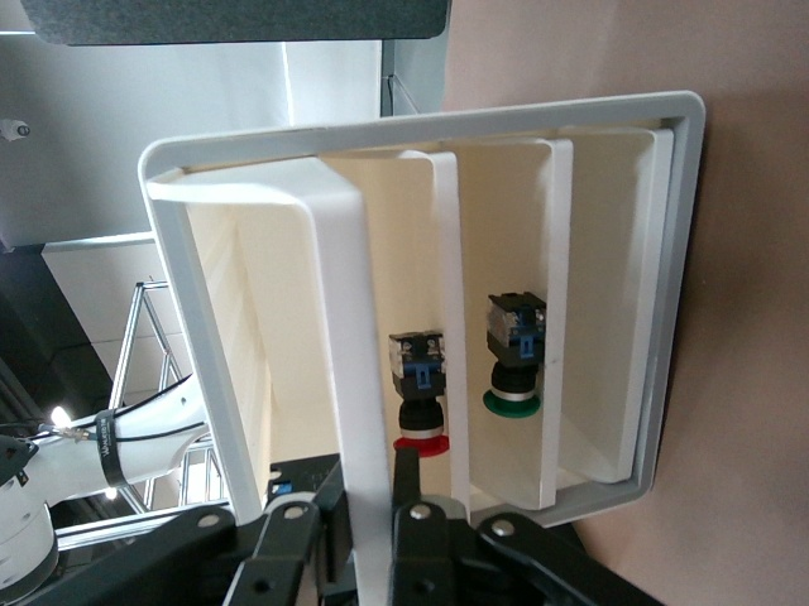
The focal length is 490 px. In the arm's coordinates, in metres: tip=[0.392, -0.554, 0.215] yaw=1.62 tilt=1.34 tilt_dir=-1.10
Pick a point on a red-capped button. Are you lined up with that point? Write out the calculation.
Red-capped button: at (417, 393)
Spot straight below the gripper: right of the picture
Error right in the picture ≈ -0.121 m
Error up in the picture ≈ -0.059 m
Picture right, in the arm's axes = (cos(yaw), sin(yaw)) = (cos(1.62), sin(1.62)) = (-0.049, 0.999)
Picture up, in the arm's axes = (-sin(yaw), cos(yaw)) = (-0.999, -0.049)
Move = error right × picture right + error up × picture up = -0.121 × (-0.049, 0.999) + (-0.059) × (-0.999, -0.049) = (0.065, -0.118) m
Target = tip + move = (0.392, -0.554) + (0.065, -0.118) = (0.457, -0.672) m
Length of the move = √(0.065² + (-0.118)²) = 0.135 m
Lined up (within 0.02 m)? 0.135 ≥ 0.02, so no
